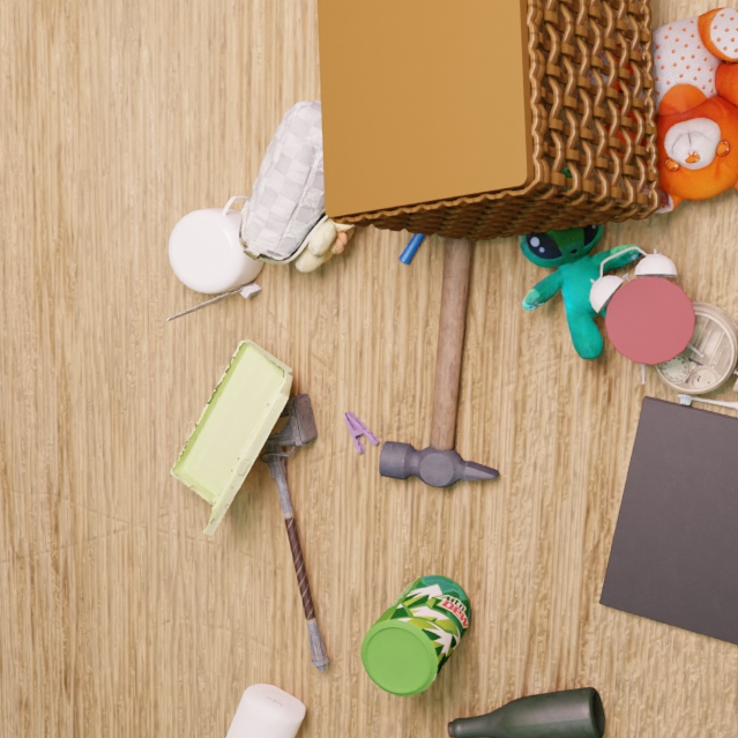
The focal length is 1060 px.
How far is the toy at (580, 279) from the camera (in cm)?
107.0
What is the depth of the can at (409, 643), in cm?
113.1
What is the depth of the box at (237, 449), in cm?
115.9
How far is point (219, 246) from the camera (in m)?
1.142
